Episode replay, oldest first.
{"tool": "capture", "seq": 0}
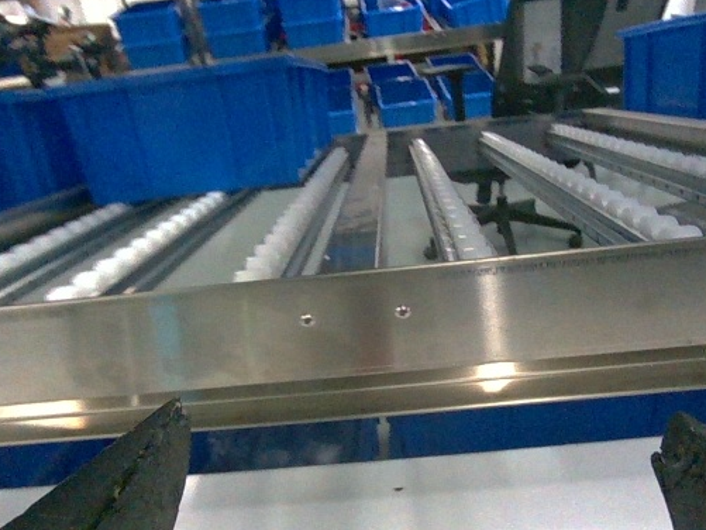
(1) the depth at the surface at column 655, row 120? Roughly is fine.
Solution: Roughly 90 centimetres.
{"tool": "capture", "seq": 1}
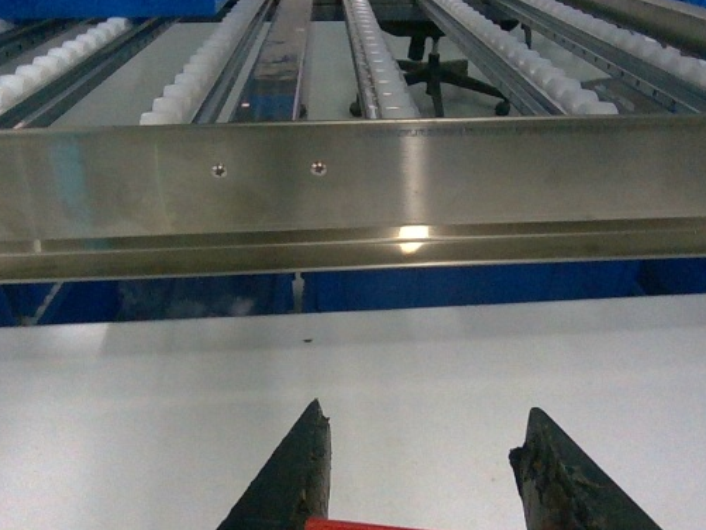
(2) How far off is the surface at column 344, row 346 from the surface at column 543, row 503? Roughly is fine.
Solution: Looks like 35 centimetres.
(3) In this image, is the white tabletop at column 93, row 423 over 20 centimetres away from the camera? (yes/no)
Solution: yes
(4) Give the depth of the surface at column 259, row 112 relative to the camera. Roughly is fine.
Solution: The surface at column 259, row 112 sits about 36 centimetres away.
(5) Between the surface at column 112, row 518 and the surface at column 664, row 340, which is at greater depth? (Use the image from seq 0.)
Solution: The surface at column 664, row 340.
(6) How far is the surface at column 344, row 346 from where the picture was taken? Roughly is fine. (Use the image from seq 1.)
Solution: 43 centimetres, roughly.
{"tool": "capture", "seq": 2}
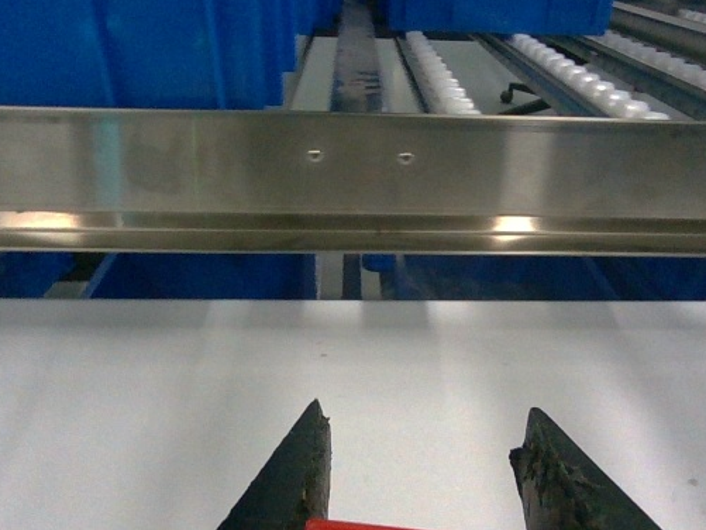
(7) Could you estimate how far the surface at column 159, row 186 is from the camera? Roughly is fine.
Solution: Maybe 37 centimetres.
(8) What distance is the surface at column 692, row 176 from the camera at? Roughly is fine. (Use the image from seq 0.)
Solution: Roughly 64 centimetres.
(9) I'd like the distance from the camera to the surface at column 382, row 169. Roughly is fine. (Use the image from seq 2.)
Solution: Approximately 37 centimetres.
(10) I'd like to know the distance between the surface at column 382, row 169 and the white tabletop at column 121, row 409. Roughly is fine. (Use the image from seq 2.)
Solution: Around 25 centimetres, point to point.
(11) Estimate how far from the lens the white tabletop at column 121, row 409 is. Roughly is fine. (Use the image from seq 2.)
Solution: Roughly 40 centimetres.
